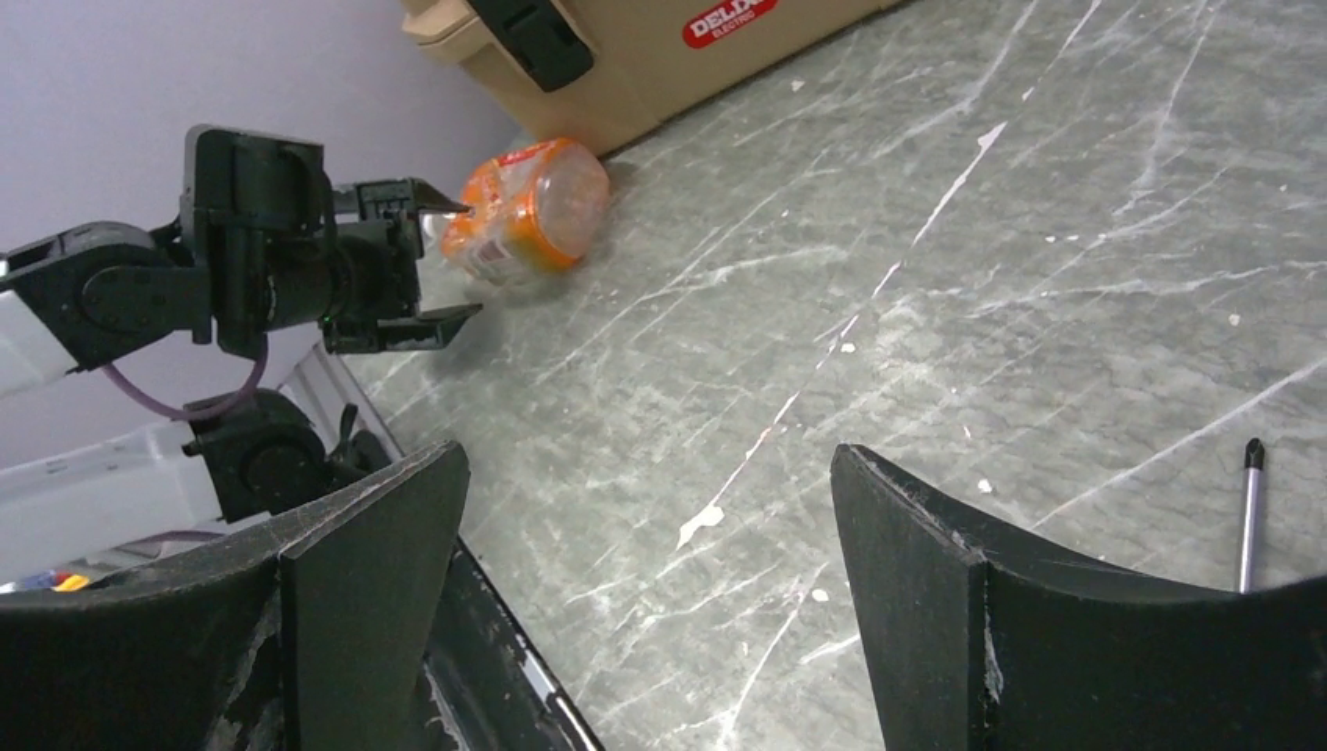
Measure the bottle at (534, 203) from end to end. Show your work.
Physical size ≈ 13.9 cm
Endpoints: (494, 284), (567, 138)
Size in pixels = √((567 - 494)² + (284 - 138)²) = 163 px
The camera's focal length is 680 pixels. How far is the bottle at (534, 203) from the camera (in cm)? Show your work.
Depth = focal length · physical size / size in pixels = 680 · 13.9 / 163 = 58.0 cm
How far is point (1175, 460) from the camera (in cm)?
28.6
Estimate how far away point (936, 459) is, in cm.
33.9
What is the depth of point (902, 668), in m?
0.104
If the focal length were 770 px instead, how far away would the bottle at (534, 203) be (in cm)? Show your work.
Depth = focal length · physical size / size in pixels = 770 · 13.9 / 163 = 65.7 cm
